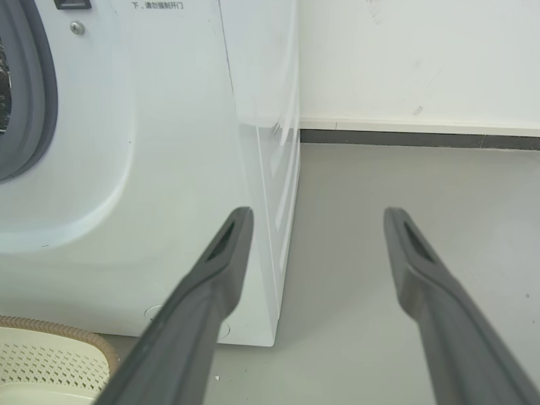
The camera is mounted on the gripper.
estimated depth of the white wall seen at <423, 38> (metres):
0.710
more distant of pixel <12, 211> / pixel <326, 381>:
pixel <326, 381>
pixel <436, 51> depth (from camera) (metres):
0.721
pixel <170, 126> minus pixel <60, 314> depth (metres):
-0.253
